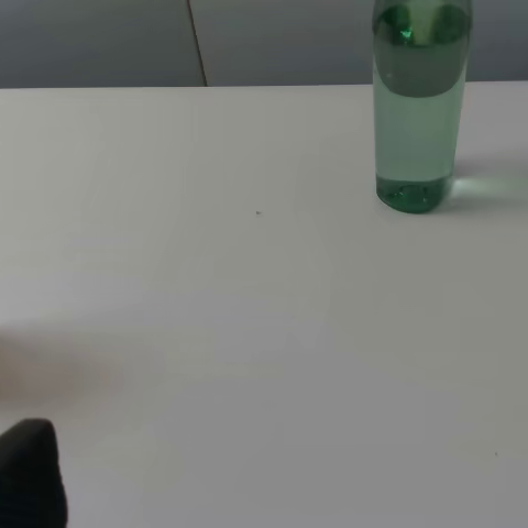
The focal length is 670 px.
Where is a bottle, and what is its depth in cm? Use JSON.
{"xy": [418, 110], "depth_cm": 43.9}
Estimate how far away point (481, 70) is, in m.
0.744
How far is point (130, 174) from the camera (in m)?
0.557
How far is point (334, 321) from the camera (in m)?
0.420
